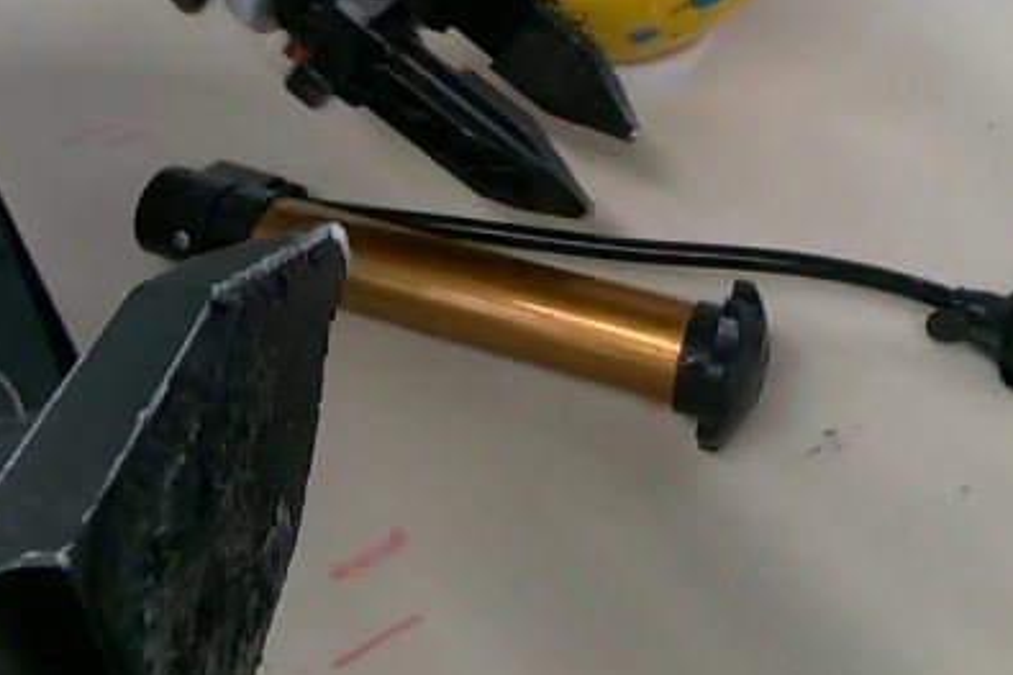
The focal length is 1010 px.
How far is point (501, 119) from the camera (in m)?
0.272
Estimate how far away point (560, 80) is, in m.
0.311
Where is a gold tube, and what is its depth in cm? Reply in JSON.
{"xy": [609, 332], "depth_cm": 26.6}
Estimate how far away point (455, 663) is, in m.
0.221
